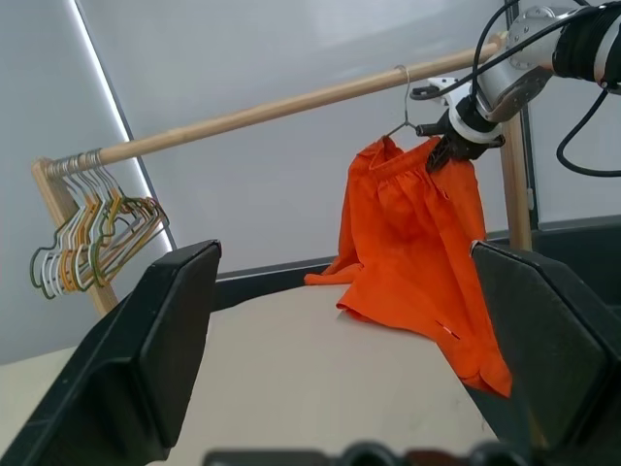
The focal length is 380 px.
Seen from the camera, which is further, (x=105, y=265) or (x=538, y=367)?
(x=105, y=265)

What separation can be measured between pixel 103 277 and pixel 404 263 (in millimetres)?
453

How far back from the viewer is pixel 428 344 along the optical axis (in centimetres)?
43.9

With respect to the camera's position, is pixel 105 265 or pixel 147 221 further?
pixel 147 221

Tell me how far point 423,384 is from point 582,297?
347mm

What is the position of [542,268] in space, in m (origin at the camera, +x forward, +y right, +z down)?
(0.077, 0.048, 0.007)

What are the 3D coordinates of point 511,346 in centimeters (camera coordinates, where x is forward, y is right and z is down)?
(8.5, 4.6, 2.6)

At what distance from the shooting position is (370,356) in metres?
0.45

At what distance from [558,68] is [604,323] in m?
0.37

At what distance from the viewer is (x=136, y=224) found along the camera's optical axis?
2.279ft

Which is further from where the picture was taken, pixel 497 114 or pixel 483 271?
pixel 497 114

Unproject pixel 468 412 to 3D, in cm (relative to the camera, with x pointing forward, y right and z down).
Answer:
(33.5, 14.1, 15.9)

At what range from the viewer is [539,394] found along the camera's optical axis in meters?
0.08

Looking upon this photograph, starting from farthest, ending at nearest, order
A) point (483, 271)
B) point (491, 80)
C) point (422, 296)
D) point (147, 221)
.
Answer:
point (147, 221) > point (422, 296) > point (491, 80) > point (483, 271)

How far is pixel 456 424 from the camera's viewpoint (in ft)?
1.07

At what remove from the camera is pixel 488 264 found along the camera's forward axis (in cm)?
9.6

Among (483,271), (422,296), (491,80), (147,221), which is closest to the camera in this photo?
(483,271)

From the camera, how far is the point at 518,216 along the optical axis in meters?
0.65

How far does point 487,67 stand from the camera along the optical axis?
1.314 feet

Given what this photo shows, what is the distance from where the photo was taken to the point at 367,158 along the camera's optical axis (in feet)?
2.15

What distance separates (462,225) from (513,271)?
1.555ft

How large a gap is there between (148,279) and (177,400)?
0.02 metres
